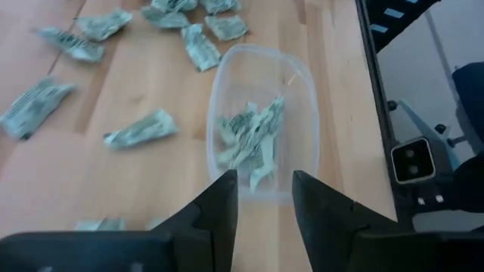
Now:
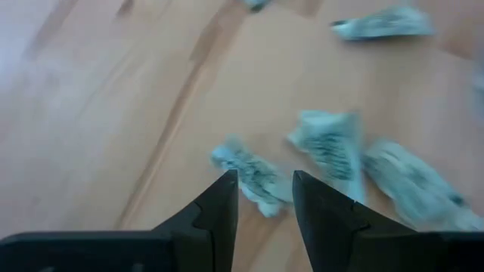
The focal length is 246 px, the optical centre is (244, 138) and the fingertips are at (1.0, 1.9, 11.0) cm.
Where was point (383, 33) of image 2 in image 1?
[139, 140]
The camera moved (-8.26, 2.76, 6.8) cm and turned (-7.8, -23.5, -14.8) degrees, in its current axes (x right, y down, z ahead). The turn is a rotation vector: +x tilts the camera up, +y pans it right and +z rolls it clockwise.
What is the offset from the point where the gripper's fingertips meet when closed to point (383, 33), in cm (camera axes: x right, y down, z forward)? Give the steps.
In image 1: (139, 140)
Lens distortion: small
Corrected for the turn = (139, 140) rotated by (7.8, 23.5, 14.8) degrees = (251, 95)
Shift in x = 251 − 383 = -132 px
Pixels from centre = 251 − 244 = 7 px
Depth = (focal length × move right − pixels from centre × move ahead) ÷ shift = (246 × (-8.26) − 7 × 6.8) ÷ (-132) = (-2031.96 − 47.6) ÷ (-132) = -2079.56 ÷ (-132) = 15.8 cm
Right of the camera = (x − centre x) × depth ÷ focal length = (383 − 244) × 15.8 ÷ 246 = 8.9 cm
Down from the camera = (y − centre y) × depth ÷ focal length = (33 − 138) × 15.8 ÷ 246 = -6.7 cm
Offset = (right, down, depth) − fingertips = (8.9, -6.7, 15.8) − (1.0, 1.9, 11.0) = (7.9, -8.6, 4.8) cm
If I closed now, would that point be between the fingertips? no
